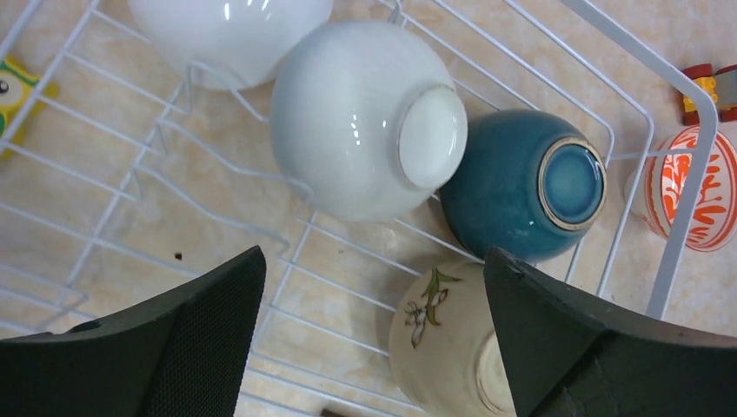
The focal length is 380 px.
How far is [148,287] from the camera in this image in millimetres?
244

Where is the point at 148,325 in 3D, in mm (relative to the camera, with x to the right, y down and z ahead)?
(-45, 23, 73)

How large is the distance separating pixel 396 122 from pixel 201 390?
0.427 feet

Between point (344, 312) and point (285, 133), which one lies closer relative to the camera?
point (285, 133)

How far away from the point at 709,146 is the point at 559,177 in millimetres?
112

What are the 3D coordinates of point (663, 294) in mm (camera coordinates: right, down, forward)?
(183, 54, 235)

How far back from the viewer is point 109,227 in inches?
9.38

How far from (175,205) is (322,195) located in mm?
121

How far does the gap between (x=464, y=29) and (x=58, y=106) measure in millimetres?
301

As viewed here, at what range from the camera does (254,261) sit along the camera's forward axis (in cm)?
13.4

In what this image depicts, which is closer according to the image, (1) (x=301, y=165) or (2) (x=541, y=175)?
(1) (x=301, y=165)

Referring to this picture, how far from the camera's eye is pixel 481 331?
0.736ft

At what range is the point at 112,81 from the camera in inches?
9.46

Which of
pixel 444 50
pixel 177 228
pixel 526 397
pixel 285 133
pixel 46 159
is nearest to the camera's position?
pixel 526 397

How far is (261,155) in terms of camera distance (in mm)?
269

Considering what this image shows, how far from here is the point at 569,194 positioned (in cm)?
24.3

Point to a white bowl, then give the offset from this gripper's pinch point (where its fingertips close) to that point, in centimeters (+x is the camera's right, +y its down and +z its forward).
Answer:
[365, 117], offset (-0.4, -6.1, 2.4)

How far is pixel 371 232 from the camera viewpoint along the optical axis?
0.967 feet
